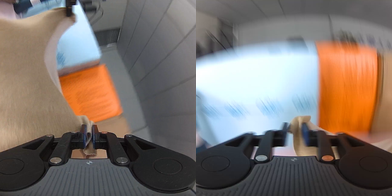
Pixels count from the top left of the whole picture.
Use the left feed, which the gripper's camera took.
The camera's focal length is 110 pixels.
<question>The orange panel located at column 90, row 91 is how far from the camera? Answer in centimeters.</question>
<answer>From the viewpoint of this photo, the orange panel located at column 90, row 91 is 37.0 centimeters away.</answer>
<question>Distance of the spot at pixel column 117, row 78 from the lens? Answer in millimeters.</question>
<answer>Looking through the camera, the spot at pixel column 117, row 78 is about 3832 millimeters away.</answer>
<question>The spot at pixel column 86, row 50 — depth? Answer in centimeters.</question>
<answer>The spot at pixel column 86, row 50 appears at a camera distance of 35.5 centimeters.</answer>
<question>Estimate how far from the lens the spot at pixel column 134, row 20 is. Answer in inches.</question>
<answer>The range from the camera to the spot at pixel column 134, row 20 is 85.5 inches.</answer>
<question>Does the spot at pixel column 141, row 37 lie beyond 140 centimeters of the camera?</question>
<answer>yep</answer>
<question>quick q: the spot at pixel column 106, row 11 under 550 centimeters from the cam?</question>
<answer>yep</answer>
